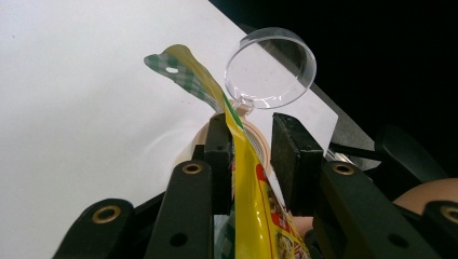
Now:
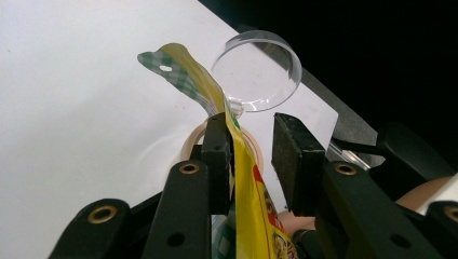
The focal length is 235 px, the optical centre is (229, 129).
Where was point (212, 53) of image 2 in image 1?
[217, 50]
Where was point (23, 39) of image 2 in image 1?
[28, 26]
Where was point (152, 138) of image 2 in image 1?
[158, 132]
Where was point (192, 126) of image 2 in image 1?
[199, 122]
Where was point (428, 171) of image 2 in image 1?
[423, 173]
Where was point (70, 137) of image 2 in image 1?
[76, 128]
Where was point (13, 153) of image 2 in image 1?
[17, 142]
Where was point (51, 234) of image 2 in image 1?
[55, 226]
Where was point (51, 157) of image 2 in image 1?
[56, 147]
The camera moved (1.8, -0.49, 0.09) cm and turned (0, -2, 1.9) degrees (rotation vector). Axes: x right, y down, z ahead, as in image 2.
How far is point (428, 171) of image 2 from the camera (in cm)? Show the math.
Same point in image 1: (423, 173)
Lens distortion: small
Without the rotation = (423, 173) rotated by (0, 2, -1.9) degrees = (439, 168)
Parallax in x = 439 - 428 = 11 px
Pixels from centre = 439 - 229 = 210 px
Depth = (focal length · move right - pixels from centre · move ahead) / parallax = (235 · 1.8 - 210 · 0.09) / 11 = (423 - 18.9) / 11 = 404.1 / 11 = 36.7 cm
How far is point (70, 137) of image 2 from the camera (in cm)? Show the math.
Same point in image 1: (76, 128)
Lens distortion: small
Without the rotation = (76, 128) rotated by (0, 2, -1.9) degrees = (87, 133)
Parallax in x = 87 - 70 = 17 px
Pixels from centre = 87 - 229 = -142 px
Depth = (focal length · move right - pixels from centre · move ahead) / parallax = (235 · 1.8 - (-142) · 0.09) / 17 = (423 - (-12.78)) / 17 = 435.78 / 17 = 25.6 cm
